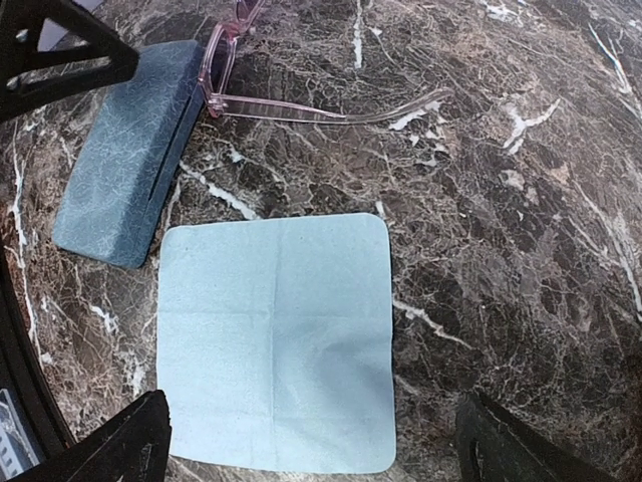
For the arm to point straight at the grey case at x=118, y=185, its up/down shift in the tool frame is 4.1 centimeters up.
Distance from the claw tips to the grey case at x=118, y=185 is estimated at 16.3 centimeters.
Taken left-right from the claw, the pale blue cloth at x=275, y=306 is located 2.0 centimeters to the left.
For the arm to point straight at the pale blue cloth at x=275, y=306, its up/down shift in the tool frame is 2.0 centimeters down.
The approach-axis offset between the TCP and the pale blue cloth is 8.4 centimeters.
